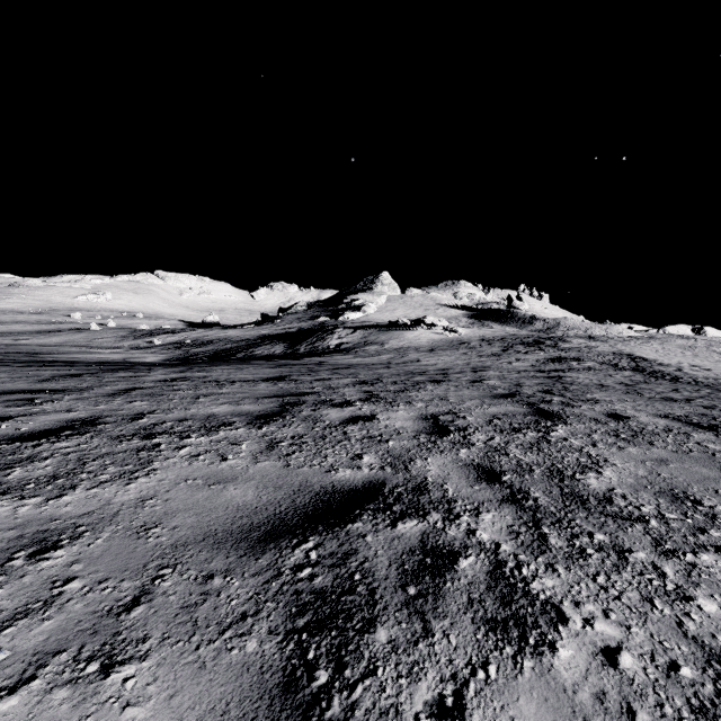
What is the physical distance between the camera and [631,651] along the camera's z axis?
1.35 meters

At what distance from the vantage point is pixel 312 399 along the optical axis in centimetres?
588

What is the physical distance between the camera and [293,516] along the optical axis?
2.19 m

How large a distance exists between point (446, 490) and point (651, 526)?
1.27m

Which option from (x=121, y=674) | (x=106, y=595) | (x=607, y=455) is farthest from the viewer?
(x=607, y=455)

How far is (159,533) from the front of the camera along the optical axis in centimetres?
194

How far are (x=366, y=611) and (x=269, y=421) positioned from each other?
10.1 feet

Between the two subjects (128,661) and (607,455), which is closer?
(128,661)

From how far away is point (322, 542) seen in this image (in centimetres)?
194

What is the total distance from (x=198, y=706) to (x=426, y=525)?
1403 millimetres

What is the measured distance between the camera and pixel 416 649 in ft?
4.30

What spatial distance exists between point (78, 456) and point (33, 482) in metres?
0.50

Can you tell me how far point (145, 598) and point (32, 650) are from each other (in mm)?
346

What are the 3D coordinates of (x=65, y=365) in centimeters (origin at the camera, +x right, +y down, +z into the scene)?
(-853, 15, 1044)

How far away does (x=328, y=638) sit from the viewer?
134 cm

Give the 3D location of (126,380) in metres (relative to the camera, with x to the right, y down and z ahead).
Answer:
(-4.68, 0.39, 7.21)

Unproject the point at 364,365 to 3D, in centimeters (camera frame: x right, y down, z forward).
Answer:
(16, 21, 1473)

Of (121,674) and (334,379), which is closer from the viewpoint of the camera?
(121,674)

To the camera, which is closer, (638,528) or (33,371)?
(638,528)

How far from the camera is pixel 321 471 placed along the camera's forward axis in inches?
114

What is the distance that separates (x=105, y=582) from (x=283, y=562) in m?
0.75

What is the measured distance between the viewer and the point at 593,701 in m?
1.16

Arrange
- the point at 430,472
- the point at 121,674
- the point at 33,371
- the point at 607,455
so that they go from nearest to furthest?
the point at 121,674, the point at 430,472, the point at 607,455, the point at 33,371
